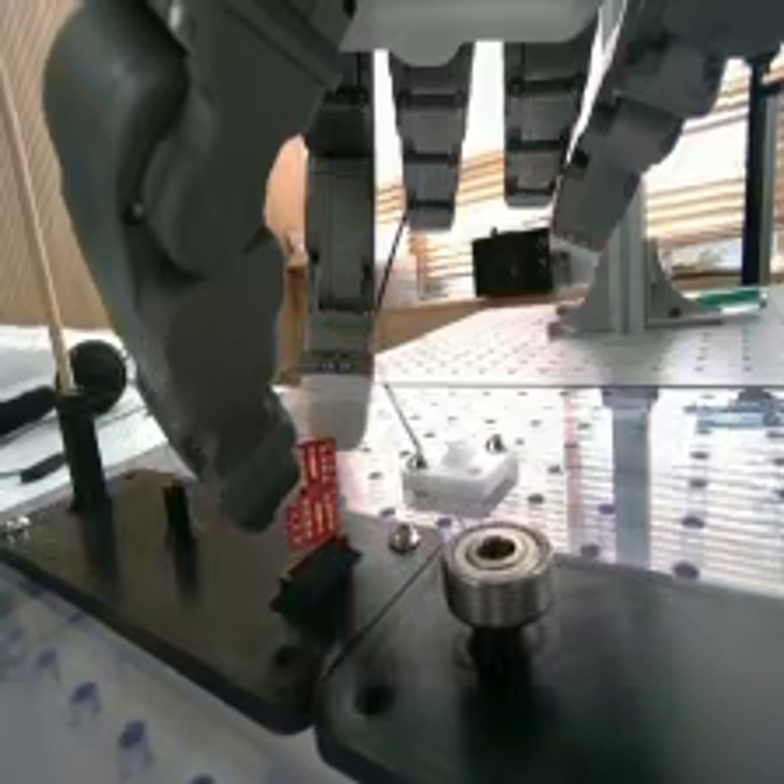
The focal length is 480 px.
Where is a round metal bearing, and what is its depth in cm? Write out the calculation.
Pixel: (495, 575)
Edges: (446, 575), (551, 575)
Apparent span = 551 - 446 = 105 px
Physical span ≈ 2.1 cm
Distance from the camera = focal length * physical span / apparent span = 480 * 2.1 / 105 = 9.6 cm
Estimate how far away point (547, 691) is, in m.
0.09
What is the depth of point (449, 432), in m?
0.26
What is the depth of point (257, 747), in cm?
9.9
